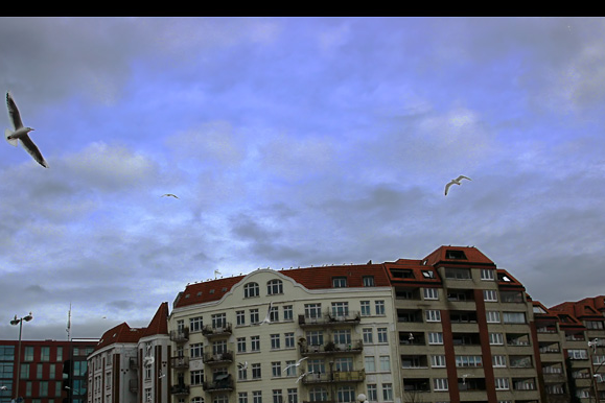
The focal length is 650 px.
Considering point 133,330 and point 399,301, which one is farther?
point 133,330

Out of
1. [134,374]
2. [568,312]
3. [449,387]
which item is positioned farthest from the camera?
[568,312]

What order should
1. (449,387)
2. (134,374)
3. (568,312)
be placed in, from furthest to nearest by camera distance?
(568,312) > (134,374) > (449,387)

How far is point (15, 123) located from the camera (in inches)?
508

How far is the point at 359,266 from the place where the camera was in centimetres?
5339

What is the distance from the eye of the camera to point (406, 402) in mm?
48483

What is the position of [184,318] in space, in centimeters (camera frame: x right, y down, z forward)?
(-995, 991, 5437)

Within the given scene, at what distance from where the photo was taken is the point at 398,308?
5135 cm

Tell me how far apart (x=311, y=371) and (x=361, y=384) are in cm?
375

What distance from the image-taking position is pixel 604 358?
230 feet

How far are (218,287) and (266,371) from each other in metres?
9.04

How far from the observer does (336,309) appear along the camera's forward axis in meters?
50.4

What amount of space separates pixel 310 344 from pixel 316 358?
116 cm

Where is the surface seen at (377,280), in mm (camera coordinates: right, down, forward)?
(5963, 6290, 52093)

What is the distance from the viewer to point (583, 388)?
6348 cm

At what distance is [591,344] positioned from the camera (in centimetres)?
6202

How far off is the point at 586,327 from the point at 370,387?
109ft

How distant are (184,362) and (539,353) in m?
29.6

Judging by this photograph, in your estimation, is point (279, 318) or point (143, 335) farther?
point (143, 335)

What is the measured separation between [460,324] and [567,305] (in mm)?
27296

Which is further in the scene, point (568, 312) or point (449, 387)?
point (568, 312)

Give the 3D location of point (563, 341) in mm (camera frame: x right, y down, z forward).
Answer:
(25459, 13751, 64503)

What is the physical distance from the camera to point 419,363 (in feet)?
166
